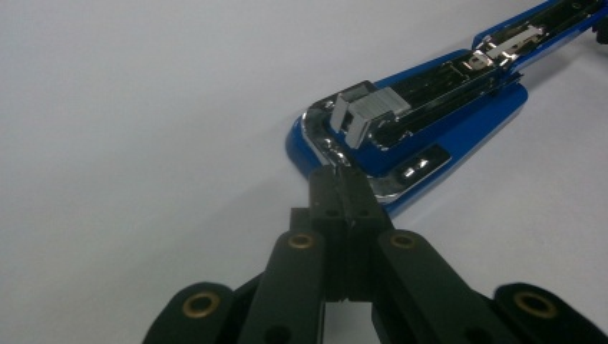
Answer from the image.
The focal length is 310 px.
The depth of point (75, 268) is 10 cm.
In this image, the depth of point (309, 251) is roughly 7 cm.
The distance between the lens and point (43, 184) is 11 cm.
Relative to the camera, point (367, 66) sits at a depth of 18 cm.
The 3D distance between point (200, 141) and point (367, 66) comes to 10 cm.
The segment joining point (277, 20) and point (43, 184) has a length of 15 cm.
